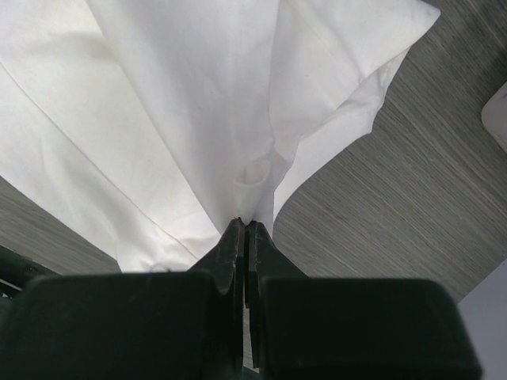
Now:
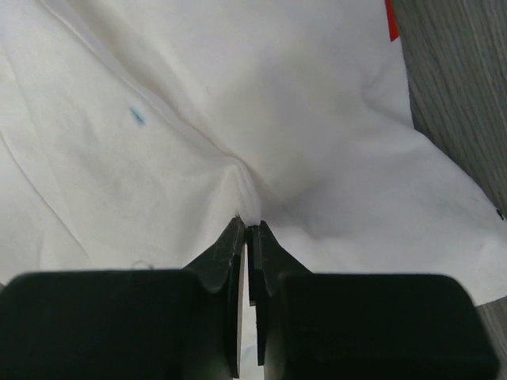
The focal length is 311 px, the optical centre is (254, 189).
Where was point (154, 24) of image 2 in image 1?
out of view
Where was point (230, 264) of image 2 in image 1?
on the gripper
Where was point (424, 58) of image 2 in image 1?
out of view
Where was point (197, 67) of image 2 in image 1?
out of view
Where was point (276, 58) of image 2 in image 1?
out of view
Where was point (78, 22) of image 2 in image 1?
out of view
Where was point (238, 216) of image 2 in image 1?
moved
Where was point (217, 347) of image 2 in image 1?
on the gripper
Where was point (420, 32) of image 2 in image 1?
out of view
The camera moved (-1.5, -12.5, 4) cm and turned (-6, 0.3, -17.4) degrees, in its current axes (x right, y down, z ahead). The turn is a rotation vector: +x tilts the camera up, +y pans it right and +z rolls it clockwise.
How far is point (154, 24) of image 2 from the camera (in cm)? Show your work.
Match in image 1: out of view, so can't triangulate
Depth by eye ≈ 11.5 cm
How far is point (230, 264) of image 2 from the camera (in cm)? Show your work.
Match in image 1: it moves with the camera, so can't triangulate
Depth by eye ≈ 9.0 cm
